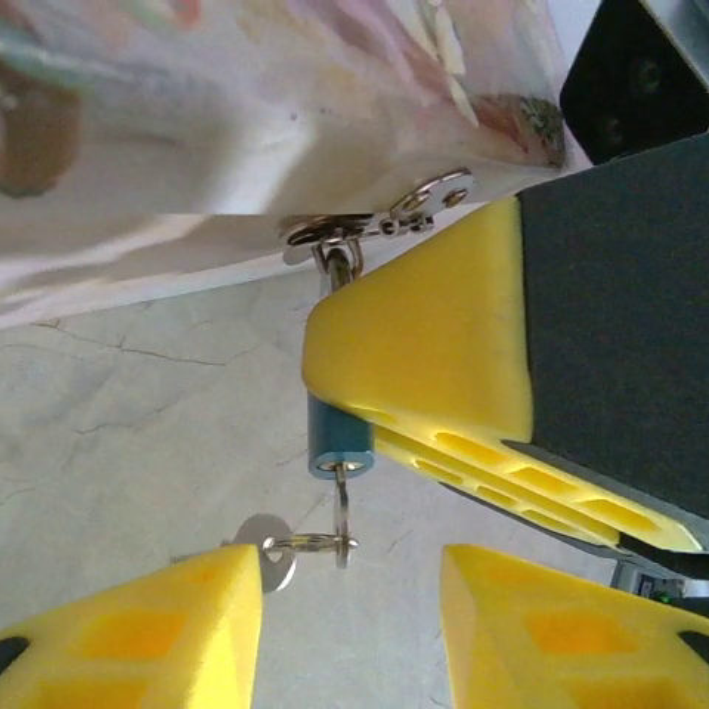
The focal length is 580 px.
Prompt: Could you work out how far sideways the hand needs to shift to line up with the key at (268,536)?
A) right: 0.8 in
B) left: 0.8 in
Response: B

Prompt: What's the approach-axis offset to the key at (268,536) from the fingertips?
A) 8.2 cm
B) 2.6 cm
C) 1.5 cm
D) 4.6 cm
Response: D

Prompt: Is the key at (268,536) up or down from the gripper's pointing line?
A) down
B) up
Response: A

